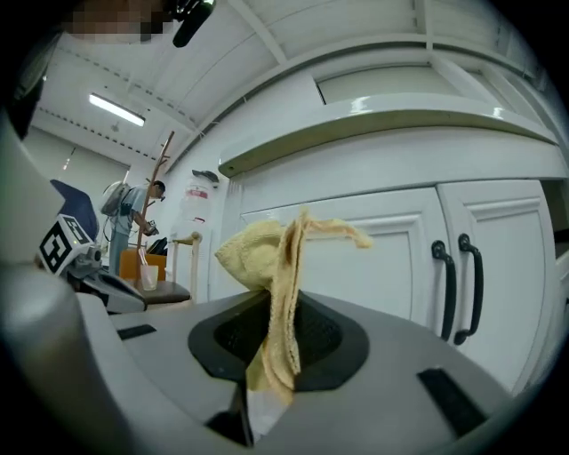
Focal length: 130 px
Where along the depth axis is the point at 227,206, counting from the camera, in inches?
10.2 in
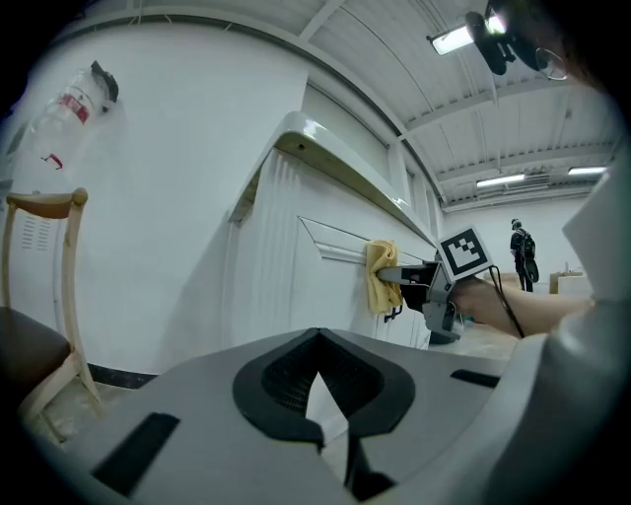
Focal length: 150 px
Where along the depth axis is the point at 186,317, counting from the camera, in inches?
17.5 in
